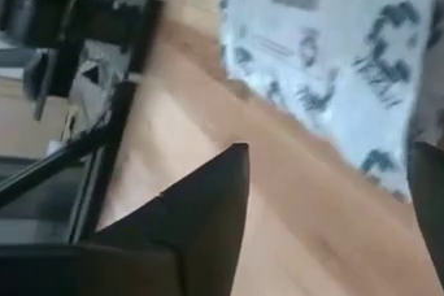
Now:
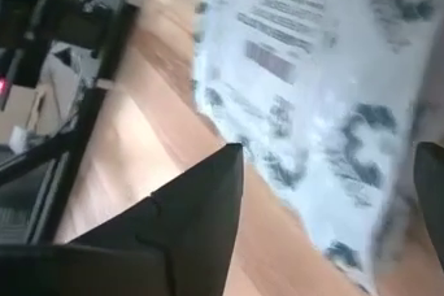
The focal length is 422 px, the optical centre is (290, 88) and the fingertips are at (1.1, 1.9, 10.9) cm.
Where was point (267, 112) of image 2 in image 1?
[295, 46]
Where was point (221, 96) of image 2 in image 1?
[250, 52]
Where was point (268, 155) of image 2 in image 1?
[297, 89]
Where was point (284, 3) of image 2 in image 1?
out of view
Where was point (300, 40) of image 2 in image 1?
out of view
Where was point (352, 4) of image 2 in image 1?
out of view
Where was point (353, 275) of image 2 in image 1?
[387, 182]
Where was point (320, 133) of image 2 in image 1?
[347, 47]
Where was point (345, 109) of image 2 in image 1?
[370, 17]
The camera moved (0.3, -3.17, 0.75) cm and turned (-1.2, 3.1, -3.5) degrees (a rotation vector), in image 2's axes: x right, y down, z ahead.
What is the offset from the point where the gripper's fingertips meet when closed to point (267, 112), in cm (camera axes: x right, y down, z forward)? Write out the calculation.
Match in image 1: (295, 46)
Lens distortion: small
Corrected for the turn = (295, 46) rotated by (1.2, -3.1, 3.5) degrees = (275, 37)
Shift in y = 37 − 112 = -75 px
Pixels from centre = 37 − 88 = -51 px
Depth = (focal length × move down − pixels from centre × move ahead) ÷ shift = (422 × (-3.17) − (-51) × 0.75) ÷ (-75) = (-1337.74 − (-38.25)) ÷ (-75) = -1299.49 ÷ (-75) = 17.3 cm
Right of the camera = (x − centre x) × depth ÷ focal length = (267 − 290) × 17.3 ÷ 422 = -0.9 cm
Down from the camera = (y − centre y) × depth ÷ focal length = (112 − 88) × 17.3 ÷ 422 = 1.0 cm
From the fingertips = (right, down, depth) − fingertips = (-0.9, 1.0, 17.3) − (1.1, 1.9, 10.9) = (-2.0, -0.9, 6.4) cm
Would closing now pinch that exact spot? no
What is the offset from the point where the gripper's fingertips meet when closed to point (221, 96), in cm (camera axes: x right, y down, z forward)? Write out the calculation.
Match in image 1: (250, 52)
Lens distortion: small
Corrected for the turn = (250, 52) rotated by (1.2, -3.1, 3.5) degrees = (229, 40)
Shift in y = 40 − 96 = -56 px
Pixels from centre = 40 − 88 = -48 px
Depth = (focal length × move down − pixels from centre × move ahead) ÷ shift = (422 × (-3.17) − (-48) × 0.75) ÷ (-56) = (-1337.74 − (-36)) ÷ (-56) = -1301.74 ÷ (-56) = 23.2 cm
Right of the camera = (x − centre x) × depth ÷ focal length = (221 − 290) × 23.2 ÷ 422 = -3.8 cm
Down from the camera = (y − centre y) × depth ÷ focal length = (96 − 88) × 23.2 ÷ 422 = 0.4 cm
From the fingertips = (right, down, depth) − fingertips = (-3.8, 0.4, 23.2) − (1.1, 1.9, 10.9) = (-4.9, -1.5, 12.3) cm
Would closing now pinch that exact spot? no
